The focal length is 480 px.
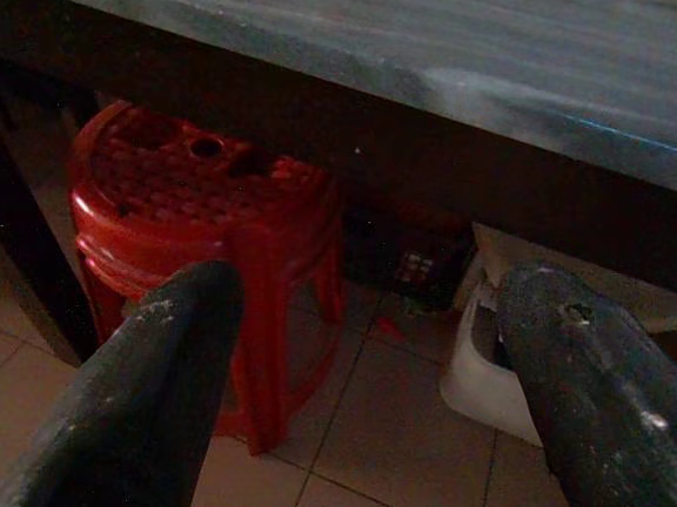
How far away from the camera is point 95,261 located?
1.566ft

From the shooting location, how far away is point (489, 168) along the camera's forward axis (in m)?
0.21

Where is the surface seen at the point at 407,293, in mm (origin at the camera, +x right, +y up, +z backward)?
(136, -80, -944)

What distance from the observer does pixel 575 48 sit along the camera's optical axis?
0.22 m

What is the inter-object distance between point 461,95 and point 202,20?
116mm

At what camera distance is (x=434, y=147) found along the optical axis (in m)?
0.21

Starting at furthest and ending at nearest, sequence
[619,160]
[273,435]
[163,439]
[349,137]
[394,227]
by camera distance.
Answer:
[394,227] → [273,435] → [349,137] → [619,160] → [163,439]

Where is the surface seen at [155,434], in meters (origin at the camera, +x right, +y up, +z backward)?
(-0.024, -0.024, -0.062)

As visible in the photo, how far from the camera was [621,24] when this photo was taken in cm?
24.6

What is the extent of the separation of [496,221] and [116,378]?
208mm

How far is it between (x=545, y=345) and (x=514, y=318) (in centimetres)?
1.4

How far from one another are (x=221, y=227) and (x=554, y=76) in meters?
0.32

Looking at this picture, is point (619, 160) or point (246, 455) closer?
point (619, 160)

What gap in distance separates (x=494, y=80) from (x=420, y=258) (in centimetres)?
71.0

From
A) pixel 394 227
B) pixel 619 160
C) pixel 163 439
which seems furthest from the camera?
pixel 394 227

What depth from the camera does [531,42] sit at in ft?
0.71

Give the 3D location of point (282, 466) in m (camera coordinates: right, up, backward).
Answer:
(-0.088, -0.338, -0.753)

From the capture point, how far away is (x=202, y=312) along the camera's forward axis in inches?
3.04

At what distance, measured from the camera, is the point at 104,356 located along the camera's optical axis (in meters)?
0.07

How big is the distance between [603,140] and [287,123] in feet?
0.46

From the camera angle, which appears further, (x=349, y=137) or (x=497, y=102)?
(x=349, y=137)

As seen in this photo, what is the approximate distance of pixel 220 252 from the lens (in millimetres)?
450
